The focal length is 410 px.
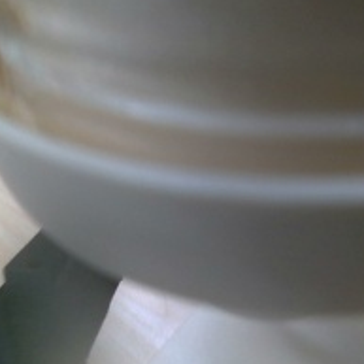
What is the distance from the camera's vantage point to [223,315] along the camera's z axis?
0.685 feet

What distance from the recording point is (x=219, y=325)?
0.205 m

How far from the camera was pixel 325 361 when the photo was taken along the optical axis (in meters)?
0.183

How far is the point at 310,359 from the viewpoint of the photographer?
0.185m

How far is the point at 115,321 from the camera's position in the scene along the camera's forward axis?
23.0 cm

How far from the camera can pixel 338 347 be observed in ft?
0.603
